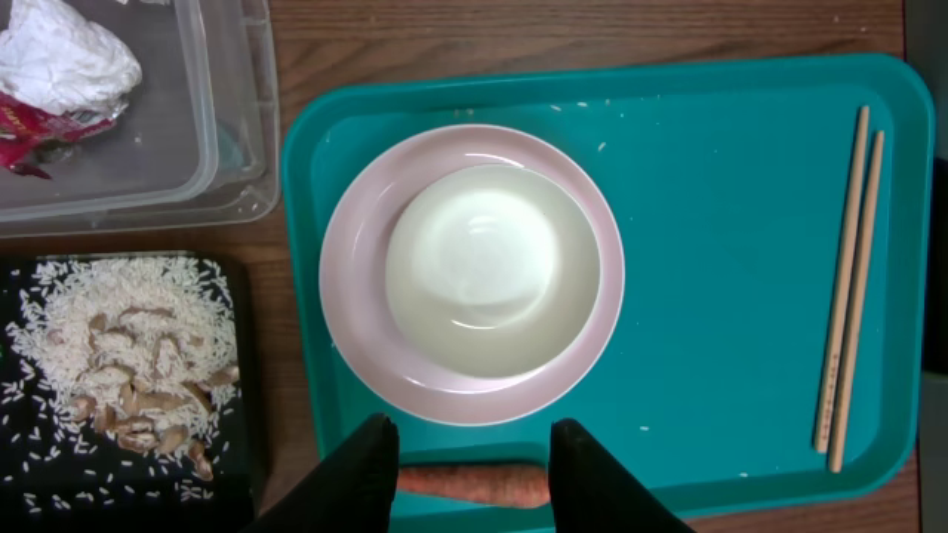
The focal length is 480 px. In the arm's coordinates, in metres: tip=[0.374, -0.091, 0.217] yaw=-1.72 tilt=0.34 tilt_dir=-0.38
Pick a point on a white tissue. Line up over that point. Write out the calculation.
White tissue: pixel (70, 68)
Going straight down, the gripper lands at: (447, 279)
Gap right in the image ≈ -0.200 m
Gap up in the image ≈ 0.118 m
Image right, in the arm's axes = (cos(yaw), sin(yaw)) = (cos(-1.72), sin(-1.72)) = (-0.149, -0.989)
Image up, in the arm's axes = (-sin(yaw), cos(yaw)) = (0.989, -0.149)
Move = gap right * image right + gap up * image up = -0.200 * (-0.149, -0.989) + 0.118 * (0.989, -0.149) = (0.147, 0.180) m
Target = tip + move = (0.374, -0.091) + (0.147, 0.180) = (0.521, 0.089) m
Length of the move = sqrt(0.147^2 + 0.180^2) = 0.232 m
Lined up before moving (within 0.02 m)? 0.232 >= 0.02, so no
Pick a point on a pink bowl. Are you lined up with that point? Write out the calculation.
Pink bowl: pixel (446, 397)
Going straight down, the gripper lands at: (447, 279)
Gap right in the image ≈ -0.002 m
Gap up in the image ≈ -0.077 m
Image right, in the arm's axes = (cos(yaw), sin(yaw)) = (cos(-1.72), sin(-1.72)) = (-0.149, -0.989)
Image up, in the arm's axes = (-sin(yaw), cos(yaw)) = (0.989, -0.149)
Move = gap right * image right + gap up * image up = -0.002 * (-0.149, -0.989) + (-0.077) * (0.989, -0.149) = (-0.076, 0.013) m
Target = tip + move = (0.374, -0.091) + (-0.076, 0.013) = (0.298, -0.078) m
Length of the move = sqrt((-0.076)^2 + 0.013^2) = 0.077 m
Lined up (within 0.02 m)? 0.077 >= 0.02, so no
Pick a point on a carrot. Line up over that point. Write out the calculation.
Carrot: pixel (505, 486)
Going straight down, the gripper lands at: (447, 279)
Gap right in the image ≈ 0.036 m
Gap up in the image ≈ -0.135 m
Image right, in the arm's axes = (cos(yaw), sin(yaw)) = (cos(-1.72), sin(-1.72)) = (-0.149, -0.989)
Image up, in the arm's axes = (-sin(yaw), cos(yaw)) = (0.989, -0.149)
Move = gap right * image right + gap up * image up = 0.036 * (-0.149, -0.989) + (-0.135) * (0.989, -0.149) = (-0.139, -0.015) m
Target = tip + move = (0.374, -0.091) + (-0.139, -0.015) = (0.235, -0.106) m
Length of the move = sqrt((-0.139)^2 + (-0.015)^2) = 0.140 m
Lined up before moving (within 0.02 m)? 0.140 >= 0.02, so no
